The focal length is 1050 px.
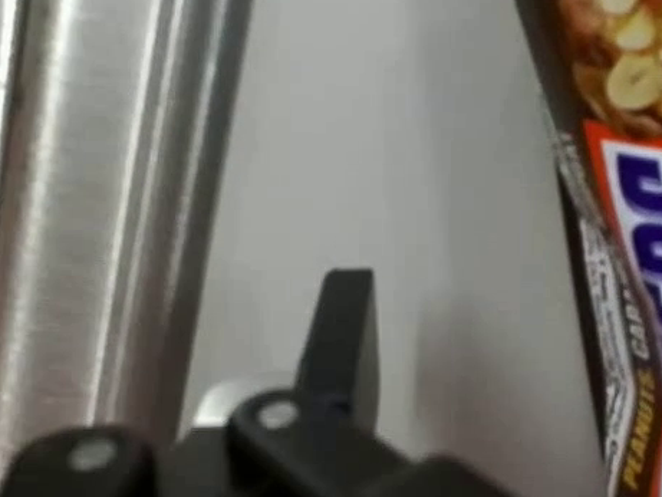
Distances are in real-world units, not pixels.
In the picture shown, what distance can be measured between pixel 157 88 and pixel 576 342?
84 mm

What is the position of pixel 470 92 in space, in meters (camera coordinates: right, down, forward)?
(0.023, -0.026, 0.172)

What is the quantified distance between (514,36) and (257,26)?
0.139 feet

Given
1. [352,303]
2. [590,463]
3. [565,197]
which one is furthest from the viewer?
[590,463]

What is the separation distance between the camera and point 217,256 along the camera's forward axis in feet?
0.610

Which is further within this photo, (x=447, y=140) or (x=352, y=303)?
(x=447, y=140)

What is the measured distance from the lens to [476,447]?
189mm

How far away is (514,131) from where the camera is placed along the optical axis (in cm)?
17.3

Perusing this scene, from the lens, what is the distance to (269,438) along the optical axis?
111 mm

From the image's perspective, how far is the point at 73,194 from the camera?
0.604ft

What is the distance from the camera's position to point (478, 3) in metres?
0.167

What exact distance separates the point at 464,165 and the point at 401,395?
1.71 inches

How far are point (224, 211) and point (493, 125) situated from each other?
0.158ft

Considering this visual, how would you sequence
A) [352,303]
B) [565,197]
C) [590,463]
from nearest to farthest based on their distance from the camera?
[352,303], [565,197], [590,463]

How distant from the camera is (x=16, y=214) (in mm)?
189

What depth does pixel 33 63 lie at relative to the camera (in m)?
0.181

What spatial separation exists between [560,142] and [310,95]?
4.4 cm

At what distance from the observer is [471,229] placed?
0.178 metres

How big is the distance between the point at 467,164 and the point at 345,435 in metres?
0.077

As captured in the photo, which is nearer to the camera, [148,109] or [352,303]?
[352,303]

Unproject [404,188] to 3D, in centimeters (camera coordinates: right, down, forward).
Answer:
(1.3, -1.0, 17.8)

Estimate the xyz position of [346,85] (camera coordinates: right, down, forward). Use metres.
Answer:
(0.003, -0.027, 0.174)

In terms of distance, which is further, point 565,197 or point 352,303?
point 565,197
